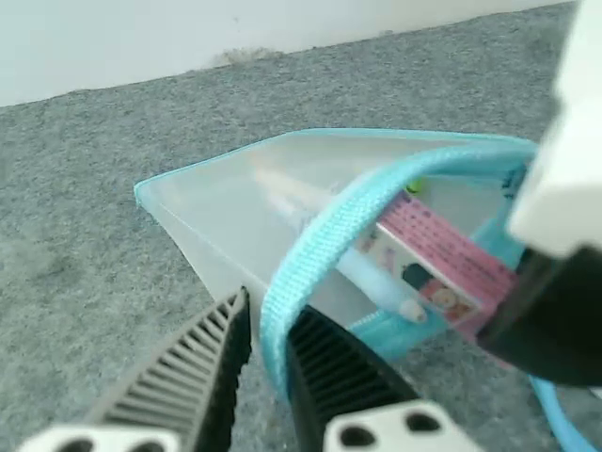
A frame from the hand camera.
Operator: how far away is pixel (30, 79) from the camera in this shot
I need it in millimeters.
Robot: 381 mm.
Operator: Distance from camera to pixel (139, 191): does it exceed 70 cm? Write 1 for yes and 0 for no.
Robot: 0
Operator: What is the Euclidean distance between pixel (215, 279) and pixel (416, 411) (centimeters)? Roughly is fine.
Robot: Looks like 17 cm.
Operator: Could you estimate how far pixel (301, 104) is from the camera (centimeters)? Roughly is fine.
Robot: 36 cm from the camera.
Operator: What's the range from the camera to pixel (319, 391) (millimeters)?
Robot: I'd estimate 88 mm.
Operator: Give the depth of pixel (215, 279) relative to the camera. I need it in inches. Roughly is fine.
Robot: Looks like 9 in.
